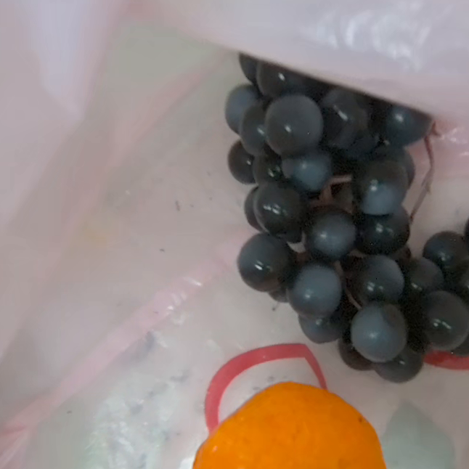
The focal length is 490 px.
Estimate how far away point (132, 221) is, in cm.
21.1
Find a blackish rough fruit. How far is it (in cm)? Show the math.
Position in the image: (266, 258)
Endpoints: (240, 250), (289, 277)
Apparent size = √((289 - 240)² + (277 - 250)²) = 56 px
True size ≈ 1.7 cm
Distance from the camera = focal length · true size / apparent size = 490 · 1.7 / 56 = 14.9 cm
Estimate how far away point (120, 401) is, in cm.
19.8
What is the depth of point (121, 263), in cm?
20.8
